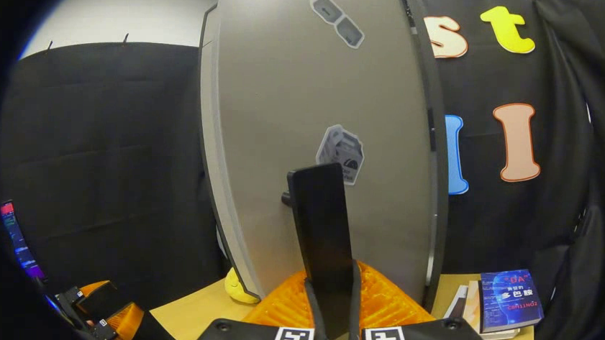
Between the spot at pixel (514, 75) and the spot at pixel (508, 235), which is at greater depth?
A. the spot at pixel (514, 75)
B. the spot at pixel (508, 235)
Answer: B. the spot at pixel (508, 235)
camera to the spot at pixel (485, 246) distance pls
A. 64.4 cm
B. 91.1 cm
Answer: A. 64.4 cm
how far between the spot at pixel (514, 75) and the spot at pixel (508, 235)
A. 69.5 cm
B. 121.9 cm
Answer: A. 69.5 cm
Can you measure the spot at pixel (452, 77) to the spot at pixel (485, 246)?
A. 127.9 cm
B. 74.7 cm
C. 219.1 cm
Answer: B. 74.7 cm
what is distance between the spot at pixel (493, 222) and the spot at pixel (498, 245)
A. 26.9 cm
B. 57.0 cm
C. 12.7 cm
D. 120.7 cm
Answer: C. 12.7 cm
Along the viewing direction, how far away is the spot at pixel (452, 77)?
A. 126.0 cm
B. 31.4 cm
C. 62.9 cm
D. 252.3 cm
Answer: C. 62.9 cm
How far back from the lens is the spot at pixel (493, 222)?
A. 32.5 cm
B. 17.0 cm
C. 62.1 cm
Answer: C. 62.1 cm
